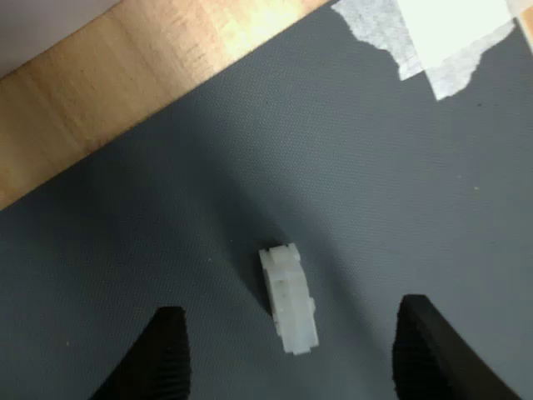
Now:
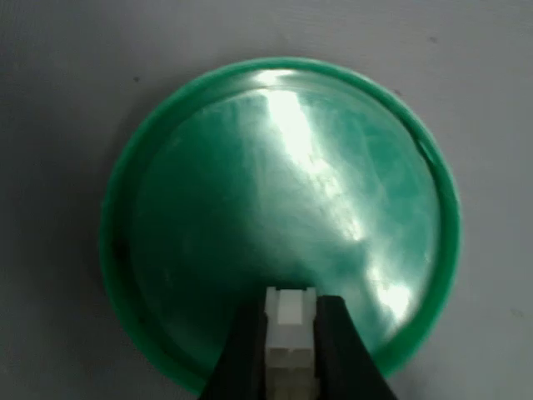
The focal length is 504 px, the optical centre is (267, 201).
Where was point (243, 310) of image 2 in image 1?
on the gripper
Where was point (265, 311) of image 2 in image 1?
on the gripper
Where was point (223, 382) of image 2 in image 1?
on the gripper
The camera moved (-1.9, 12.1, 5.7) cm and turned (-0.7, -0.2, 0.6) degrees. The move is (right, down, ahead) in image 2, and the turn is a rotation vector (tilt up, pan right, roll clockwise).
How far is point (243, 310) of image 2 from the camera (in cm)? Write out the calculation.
In image 1: it moves with the camera, so can't triangulate
Depth: about 10.6 cm
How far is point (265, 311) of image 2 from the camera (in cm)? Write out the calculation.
In image 1: it moves with the camera, so can't triangulate
Depth: about 10.6 cm
